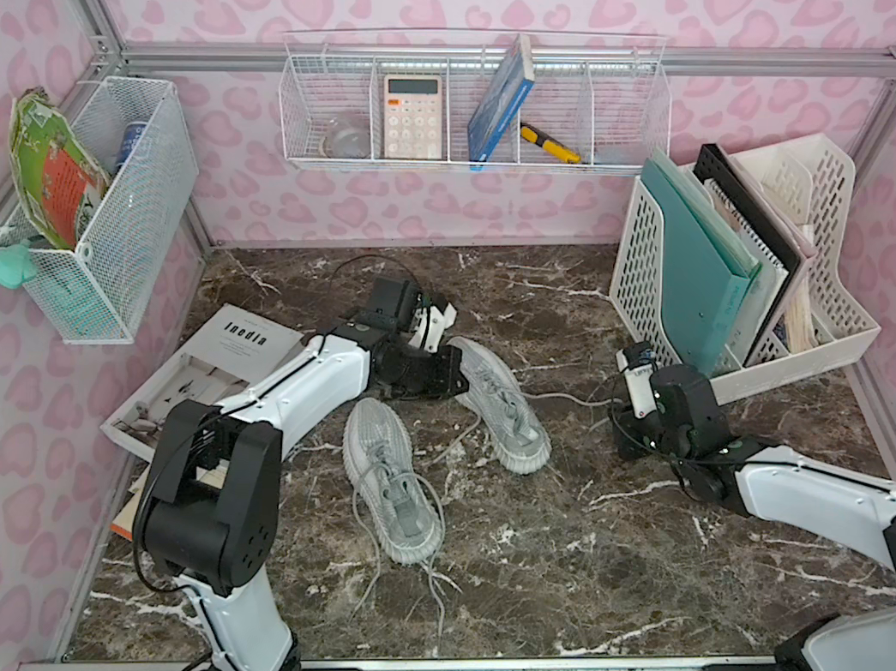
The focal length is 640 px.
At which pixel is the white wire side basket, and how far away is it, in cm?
(101, 291), 74.5 cm
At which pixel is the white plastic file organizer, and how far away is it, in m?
(832, 320), 1.078 m
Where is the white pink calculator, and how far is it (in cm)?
(412, 105), 96.4 cm
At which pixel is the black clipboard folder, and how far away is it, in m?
(713, 164), 0.910 m
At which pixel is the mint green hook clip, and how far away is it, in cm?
(9, 266), 63.9 cm
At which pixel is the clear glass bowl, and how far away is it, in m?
(345, 143), 0.958 m
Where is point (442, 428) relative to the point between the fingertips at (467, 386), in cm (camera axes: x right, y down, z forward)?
-3.9, 7.4, 6.0
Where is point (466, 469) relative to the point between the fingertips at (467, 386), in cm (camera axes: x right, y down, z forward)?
-0.3, 12.4, 1.7
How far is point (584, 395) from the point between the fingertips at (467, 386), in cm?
20.9
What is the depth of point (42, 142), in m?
0.740
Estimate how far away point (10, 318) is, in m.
0.787
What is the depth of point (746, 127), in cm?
108.6
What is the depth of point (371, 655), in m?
0.788
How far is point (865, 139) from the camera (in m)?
1.078
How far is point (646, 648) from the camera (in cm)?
79.2
